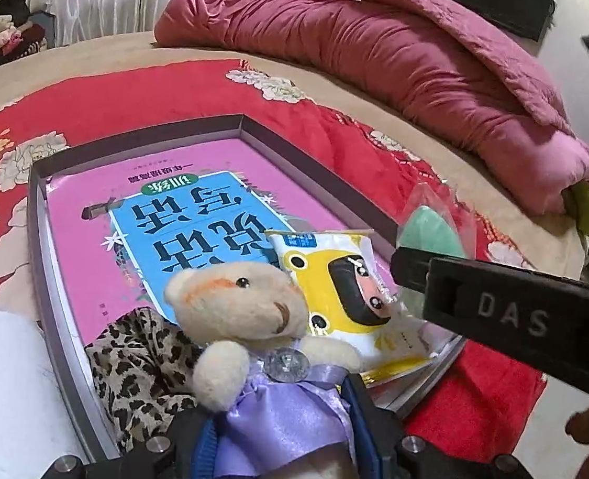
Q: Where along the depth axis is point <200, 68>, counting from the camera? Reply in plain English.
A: Seen from the camera, point <200, 68> lies at a depth of 0.566 metres.
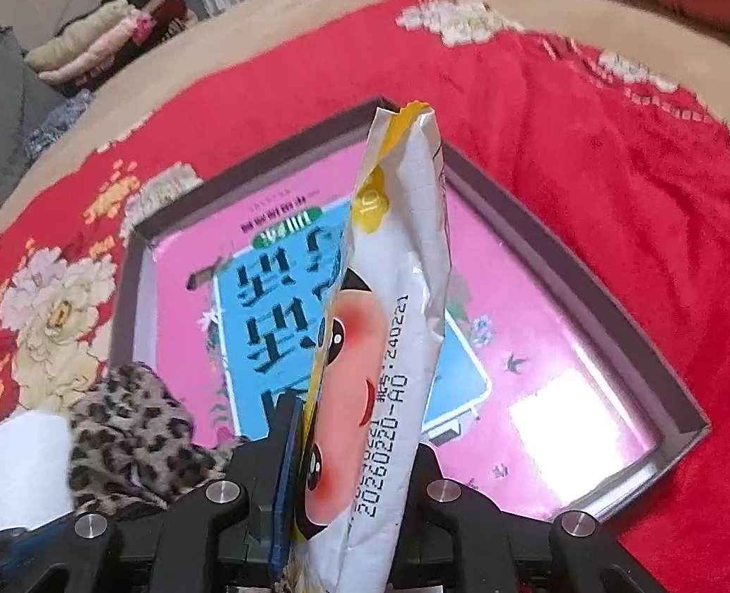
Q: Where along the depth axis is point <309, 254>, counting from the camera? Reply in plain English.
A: Seen from the camera, point <309, 254> lies at a depth of 0.260 metres.
